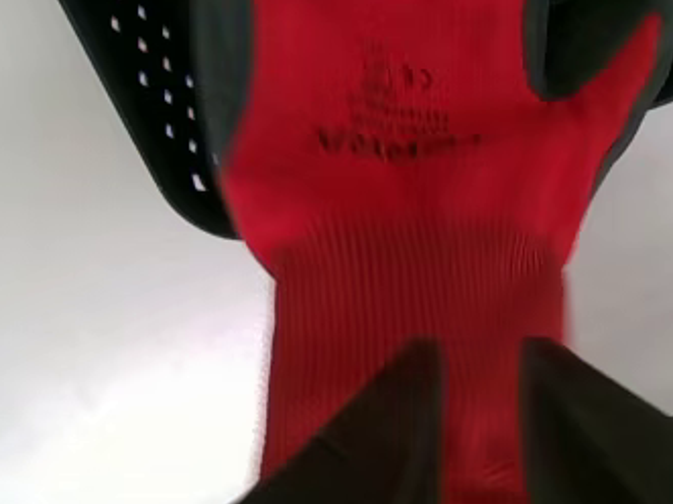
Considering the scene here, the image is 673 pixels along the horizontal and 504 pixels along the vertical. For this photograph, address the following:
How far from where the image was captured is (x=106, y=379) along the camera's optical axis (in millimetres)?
356

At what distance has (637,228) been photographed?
0.294 metres

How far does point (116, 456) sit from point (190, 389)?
56 millimetres

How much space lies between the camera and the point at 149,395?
0.359 m

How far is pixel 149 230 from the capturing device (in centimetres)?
31.9

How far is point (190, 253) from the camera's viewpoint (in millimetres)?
322

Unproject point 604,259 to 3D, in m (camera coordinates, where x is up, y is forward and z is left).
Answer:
(-0.003, 0.300, -0.103)

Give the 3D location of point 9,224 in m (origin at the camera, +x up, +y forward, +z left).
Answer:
(0.011, 0.321, 0.128)

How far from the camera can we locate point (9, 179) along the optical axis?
311 millimetres

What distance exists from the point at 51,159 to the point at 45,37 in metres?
0.047

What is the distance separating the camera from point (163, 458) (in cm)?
37.5

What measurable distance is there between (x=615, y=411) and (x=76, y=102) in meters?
0.258

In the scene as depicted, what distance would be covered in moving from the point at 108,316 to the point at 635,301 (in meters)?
0.214

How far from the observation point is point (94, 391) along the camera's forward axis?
1.182 feet

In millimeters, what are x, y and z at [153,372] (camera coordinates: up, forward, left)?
(-52, 352, 79)

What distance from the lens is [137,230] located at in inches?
12.56
